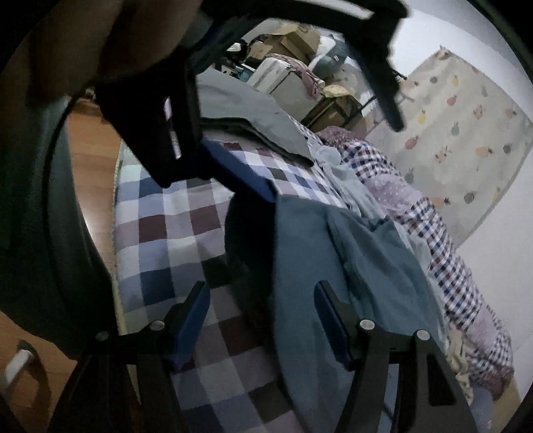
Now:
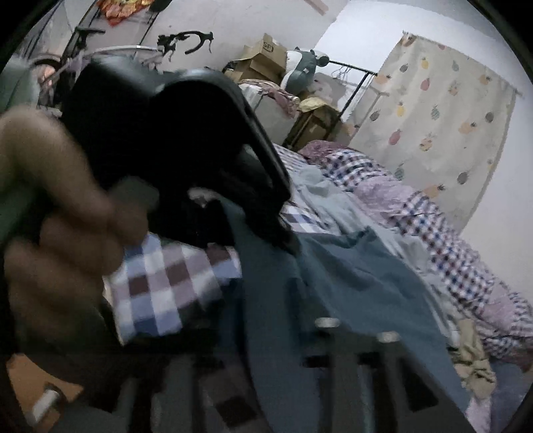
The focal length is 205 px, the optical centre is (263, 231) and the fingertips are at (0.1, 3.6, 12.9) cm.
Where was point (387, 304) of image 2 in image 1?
[404, 293]
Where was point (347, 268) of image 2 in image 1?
[377, 249]
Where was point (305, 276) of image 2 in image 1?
[345, 245]
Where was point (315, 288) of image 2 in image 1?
[354, 259]
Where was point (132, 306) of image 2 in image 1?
[140, 252]
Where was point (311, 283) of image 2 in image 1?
[350, 254]
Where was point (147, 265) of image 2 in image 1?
[166, 206]
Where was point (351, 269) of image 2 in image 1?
[380, 250]
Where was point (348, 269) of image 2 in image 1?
[378, 250]
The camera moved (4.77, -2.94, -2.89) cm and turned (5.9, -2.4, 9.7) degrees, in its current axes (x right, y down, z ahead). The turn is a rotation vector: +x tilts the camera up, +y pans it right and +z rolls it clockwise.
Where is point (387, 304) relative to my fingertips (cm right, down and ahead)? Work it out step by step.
In image 1: (404, 293)
Lens distortion: too large to triangulate
Depth by eye ~ 25.1 cm
Right of the camera ~ 18.6 cm
Down from the camera ~ 10.9 cm
From the fingertips = (right, down, depth) - fingertips = (18.6, 10.9, 25.1) - (0.1, 3.6, 12.9) = (18.5, 7.3, 12.2) cm
Between the fingers? no
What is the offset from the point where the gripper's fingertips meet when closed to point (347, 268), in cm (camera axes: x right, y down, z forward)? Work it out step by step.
In image 1: (377, 249)
Lens distortion: too large to triangulate
Depth by eye ~ 25.9 cm
Right of the camera ~ 11.5 cm
Down from the camera ~ 5.1 cm
From the fingertips = (right, down, depth) - fingertips = (11.5, 5.1, 25.9) - (0.1, 3.6, 12.9) = (11.4, 1.5, 13.0) cm
Between the fingers? no
